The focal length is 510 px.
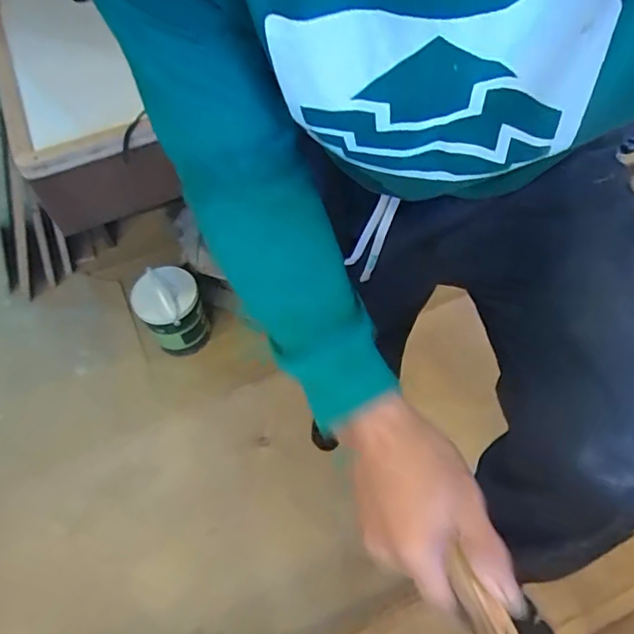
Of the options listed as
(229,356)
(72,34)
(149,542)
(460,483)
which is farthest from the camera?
(229,356)

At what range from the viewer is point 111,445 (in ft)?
4.636

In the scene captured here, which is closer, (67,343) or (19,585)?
(19,585)

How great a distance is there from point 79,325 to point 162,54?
4.973 feet

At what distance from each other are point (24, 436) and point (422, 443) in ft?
4.694

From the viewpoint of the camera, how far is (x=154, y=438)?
143.1cm

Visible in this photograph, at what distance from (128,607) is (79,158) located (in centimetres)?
100.1

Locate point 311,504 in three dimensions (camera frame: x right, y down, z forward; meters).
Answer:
(-0.013, 0.463, 1.264)

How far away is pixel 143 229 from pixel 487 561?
168.6 centimetres

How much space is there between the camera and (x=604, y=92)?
0.253 meters

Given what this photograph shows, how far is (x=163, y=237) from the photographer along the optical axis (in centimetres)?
179.8

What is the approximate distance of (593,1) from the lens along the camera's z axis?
226mm

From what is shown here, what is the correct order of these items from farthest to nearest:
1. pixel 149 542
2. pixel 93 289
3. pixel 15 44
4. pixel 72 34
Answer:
pixel 93 289
pixel 149 542
pixel 72 34
pixel 15 44

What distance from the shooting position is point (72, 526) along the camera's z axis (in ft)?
4.224

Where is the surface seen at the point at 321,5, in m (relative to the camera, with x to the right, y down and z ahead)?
(0.002, -0.146, 0.240)

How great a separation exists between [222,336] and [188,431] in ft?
0.926

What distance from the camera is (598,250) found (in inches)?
19.53

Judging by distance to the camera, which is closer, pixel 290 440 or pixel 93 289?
pixel 290 440

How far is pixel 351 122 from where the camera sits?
12.36 inches

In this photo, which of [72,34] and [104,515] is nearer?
[72,34]

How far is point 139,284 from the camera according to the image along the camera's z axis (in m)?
1.348

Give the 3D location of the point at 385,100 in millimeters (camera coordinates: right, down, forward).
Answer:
(39, -122, 288)

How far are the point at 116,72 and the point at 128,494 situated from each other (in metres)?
1.049
